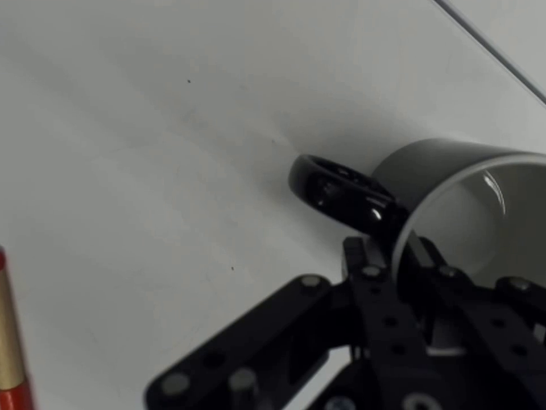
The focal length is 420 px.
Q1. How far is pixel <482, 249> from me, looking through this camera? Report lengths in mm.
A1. 221 millimetres

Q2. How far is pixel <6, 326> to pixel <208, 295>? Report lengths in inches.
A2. 4.7 inches

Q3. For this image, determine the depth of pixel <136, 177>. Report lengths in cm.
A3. 24.1 centimetres

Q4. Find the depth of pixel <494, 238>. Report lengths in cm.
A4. 21.8 centimetres

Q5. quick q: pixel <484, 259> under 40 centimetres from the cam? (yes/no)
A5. yes

